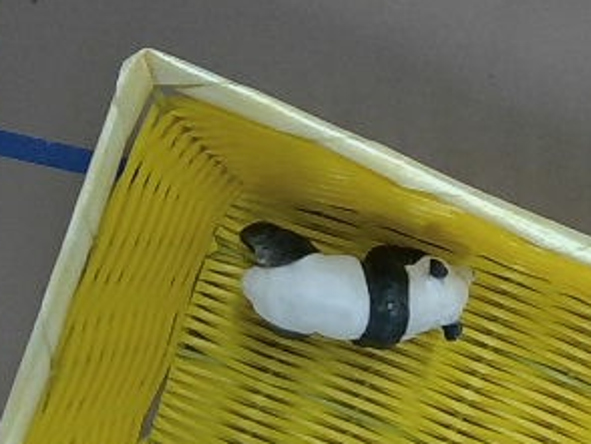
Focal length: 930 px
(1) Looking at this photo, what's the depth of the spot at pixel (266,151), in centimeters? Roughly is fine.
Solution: about 32 cm
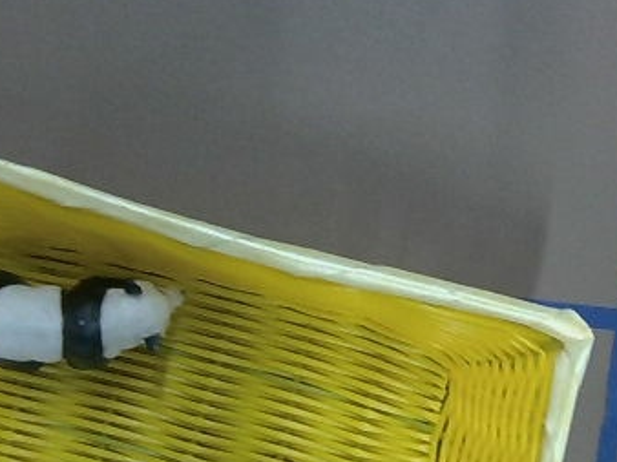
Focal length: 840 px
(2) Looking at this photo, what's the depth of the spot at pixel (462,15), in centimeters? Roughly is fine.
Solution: about 37 cm
